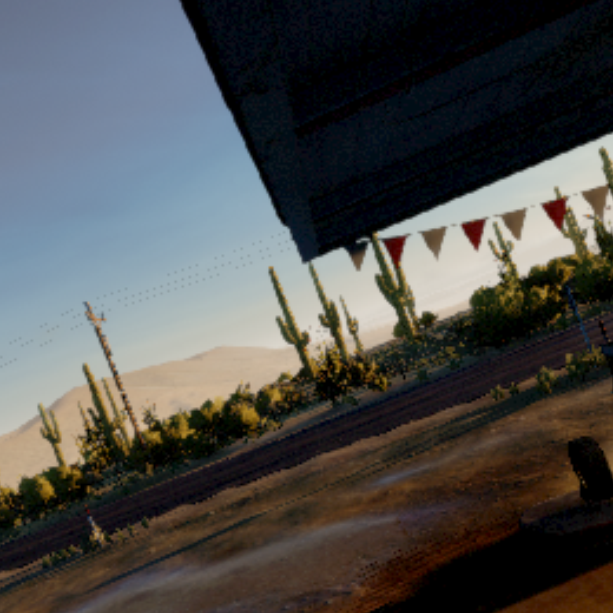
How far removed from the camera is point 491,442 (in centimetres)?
1389

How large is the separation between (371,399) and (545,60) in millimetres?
23602

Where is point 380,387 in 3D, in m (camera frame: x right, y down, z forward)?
(2.69, 3.43, 30.59)

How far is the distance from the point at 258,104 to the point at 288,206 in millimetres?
2780

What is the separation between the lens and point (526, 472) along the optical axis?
11.3m

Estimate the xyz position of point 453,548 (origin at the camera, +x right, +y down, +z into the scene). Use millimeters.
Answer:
(1708, 2947, 9151)

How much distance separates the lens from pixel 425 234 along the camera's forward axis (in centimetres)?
1088

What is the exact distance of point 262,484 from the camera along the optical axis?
18202mm

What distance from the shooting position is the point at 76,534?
21.8 metres

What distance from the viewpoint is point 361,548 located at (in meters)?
10.3

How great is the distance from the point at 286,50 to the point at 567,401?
1219cm

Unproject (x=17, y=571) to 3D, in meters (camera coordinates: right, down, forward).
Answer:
(-7.94, 7.32, 18.90)

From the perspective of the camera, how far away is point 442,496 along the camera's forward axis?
38.1 feet

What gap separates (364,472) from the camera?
15.3 metres

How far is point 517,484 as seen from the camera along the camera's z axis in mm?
10853

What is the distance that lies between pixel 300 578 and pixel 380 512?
7.95 feet

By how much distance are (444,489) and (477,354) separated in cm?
1890
